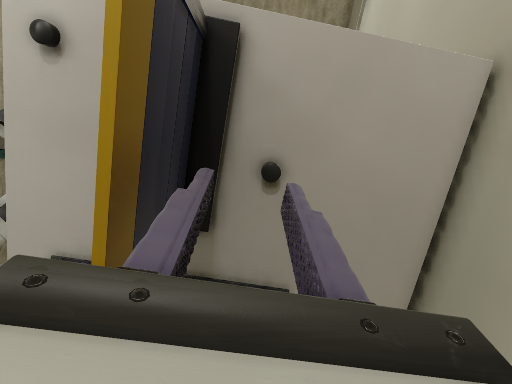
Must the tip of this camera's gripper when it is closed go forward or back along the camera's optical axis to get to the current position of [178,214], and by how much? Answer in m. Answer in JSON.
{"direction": "back", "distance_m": 0.079}

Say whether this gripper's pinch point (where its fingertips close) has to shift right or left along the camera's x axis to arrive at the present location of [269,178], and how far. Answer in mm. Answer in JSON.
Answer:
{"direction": "right", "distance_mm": 24}

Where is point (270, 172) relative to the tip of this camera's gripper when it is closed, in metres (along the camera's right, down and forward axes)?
(0.025, -0.025, 0.170)

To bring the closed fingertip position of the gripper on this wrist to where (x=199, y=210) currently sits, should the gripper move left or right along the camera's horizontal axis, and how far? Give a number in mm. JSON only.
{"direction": "left", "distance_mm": 24}

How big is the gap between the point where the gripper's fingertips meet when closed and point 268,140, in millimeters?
191

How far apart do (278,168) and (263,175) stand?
0.022m

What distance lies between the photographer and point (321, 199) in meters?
0.407

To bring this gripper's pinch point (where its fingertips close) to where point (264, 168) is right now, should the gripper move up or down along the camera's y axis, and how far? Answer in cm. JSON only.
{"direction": "up", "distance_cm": 3.1}

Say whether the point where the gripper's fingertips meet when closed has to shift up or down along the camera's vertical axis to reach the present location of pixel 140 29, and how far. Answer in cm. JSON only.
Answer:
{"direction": "up", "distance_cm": 9.0}

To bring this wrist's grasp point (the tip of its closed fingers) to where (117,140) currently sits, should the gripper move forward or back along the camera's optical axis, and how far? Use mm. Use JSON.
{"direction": "back", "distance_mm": 56}

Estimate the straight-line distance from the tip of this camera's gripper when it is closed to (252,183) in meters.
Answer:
0.190

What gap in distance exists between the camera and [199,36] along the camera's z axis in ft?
1.030

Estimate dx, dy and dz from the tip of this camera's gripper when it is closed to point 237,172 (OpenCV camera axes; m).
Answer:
(-0.020, -0.027, 0.186)

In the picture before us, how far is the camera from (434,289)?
0.426 m

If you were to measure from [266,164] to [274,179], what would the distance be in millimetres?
23

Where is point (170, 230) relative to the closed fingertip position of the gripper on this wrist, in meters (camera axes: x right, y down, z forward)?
(-0.030, 0.017, -0.092)

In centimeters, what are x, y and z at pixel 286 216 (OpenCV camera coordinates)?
(2.0, 1.6, 18.4)

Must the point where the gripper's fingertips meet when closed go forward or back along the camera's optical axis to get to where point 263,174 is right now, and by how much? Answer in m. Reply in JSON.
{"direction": "forward", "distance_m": 0.171}

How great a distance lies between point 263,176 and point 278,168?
0.075 ft

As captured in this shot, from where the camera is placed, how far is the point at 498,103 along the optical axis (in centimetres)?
37.1
